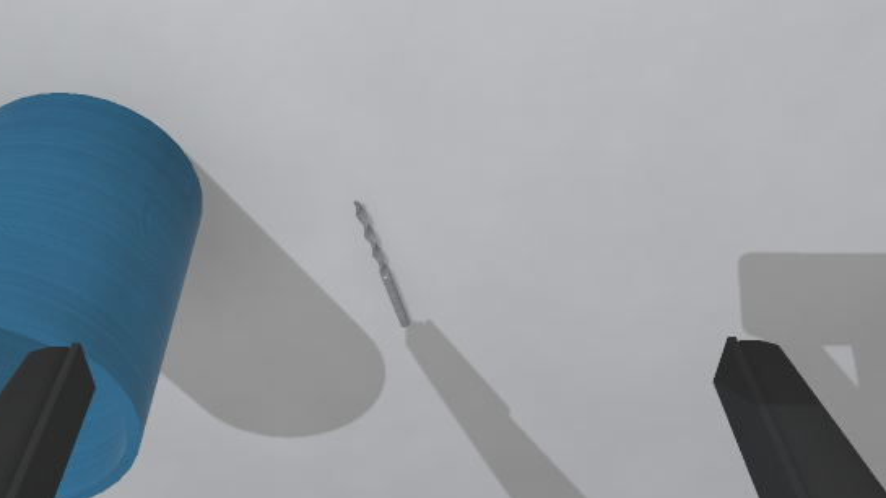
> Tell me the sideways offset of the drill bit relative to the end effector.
0.6cm left
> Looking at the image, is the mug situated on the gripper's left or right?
left
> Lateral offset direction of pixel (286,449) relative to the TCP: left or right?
left
